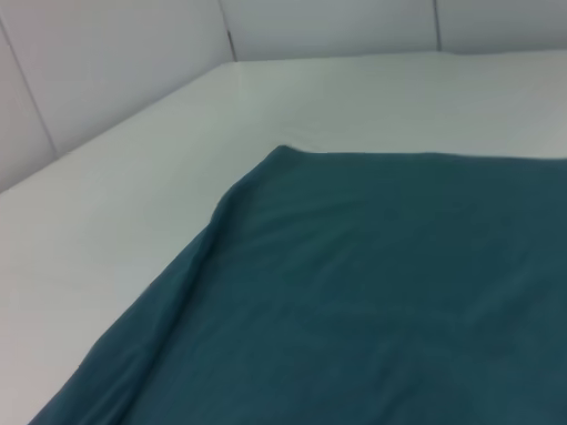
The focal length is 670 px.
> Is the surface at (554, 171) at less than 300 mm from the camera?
No
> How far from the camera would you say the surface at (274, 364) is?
Around 426 mm
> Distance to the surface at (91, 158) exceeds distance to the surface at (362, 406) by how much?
Around 499 mm
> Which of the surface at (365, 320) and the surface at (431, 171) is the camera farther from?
The surface at (431, 171)
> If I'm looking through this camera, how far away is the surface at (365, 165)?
Around 655 mm
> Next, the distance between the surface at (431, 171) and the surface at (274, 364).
Around 268 mm
